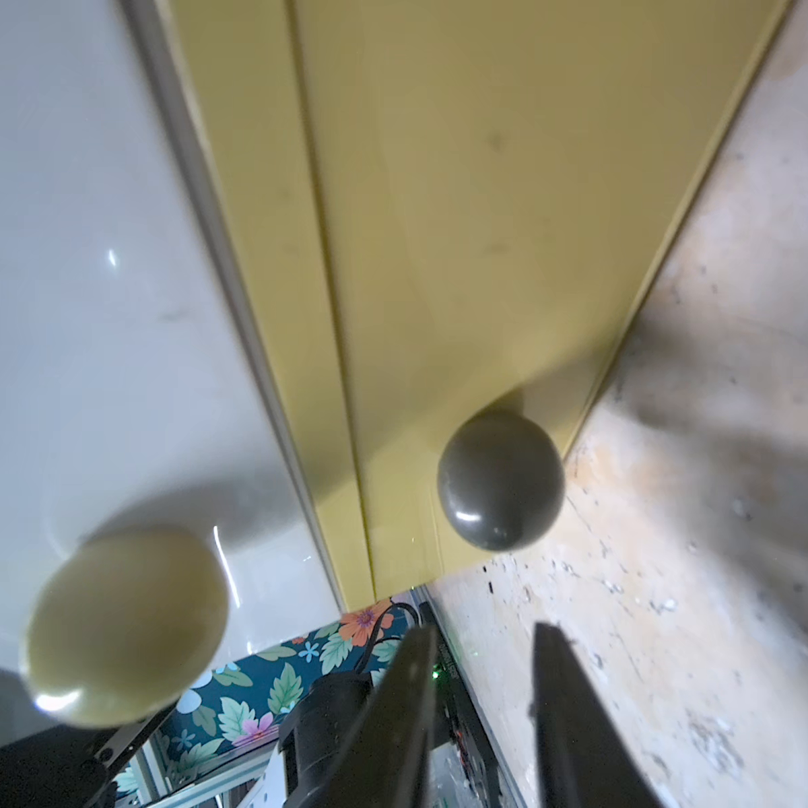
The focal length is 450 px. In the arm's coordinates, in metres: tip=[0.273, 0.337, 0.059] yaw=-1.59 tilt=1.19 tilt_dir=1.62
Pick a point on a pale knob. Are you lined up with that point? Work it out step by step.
Pale knob: pixel (125, 629)
Spot straight below the gripper: (655, 579)
Error right in the image ≈ -0.007 m
Error up in the image ≈ 0.026 m, ignoring height (the point only appears below the landing spot because of the viewpoint)
Image right, in the arm's axes = (cos(yaw), sin(yaw)) = (cos(-1.59), sin(-1.59)) = (-0.019, -1.000)
Image up, in the arm's axes = (-sin(yaw), cos(yaw)) = (1.000, -0.019)
Move = error right · image right + error up · image up = -0.007 · (-0.019, -1.000) + 0.026 · (1.000, -0.019) = (0.026, 0.007) m
Target = tip + move = (0.273, 0.337) + (0.026, 0.007) = (0.299, 0.344) m
Length of the move = √(0.026² + 0.007²) = 0.027 m
Lined up (within 0.02 m)? 0.027 ≥ 0.02, so no
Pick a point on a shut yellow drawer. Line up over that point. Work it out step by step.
Shut yellow drawer: pixel (466, 210)
Spot straight below the gripper: (655, 579)
Error right in the image ≈ -0.006 m
Error up in the image ≈ 0.081 m
Image right, in the arm's axes = (cos(yaw), sin(yaw)) = (cos(-1.59), sin(-1.59)) = (-0.019, -1.000)
Image up, in the arm's axes = (-sin(yaw), cos(yaw)) = (1.000, -0.019)
Move = error right · image right + error up · image up = -0.006 · (-0.019, -1.000) + 0.081 · (1.000, -0.019) = (0.081, 0.004) m
Target = tip + move = (0.273, 0.337) + (0.081, 0.004) = (0.354, 0.341) m
Length of the move = √(0.081² + 0.004²) = 0.081 m
Lined up before moving (within 0.02 m)? 0.081 ≥ 0.02, so no
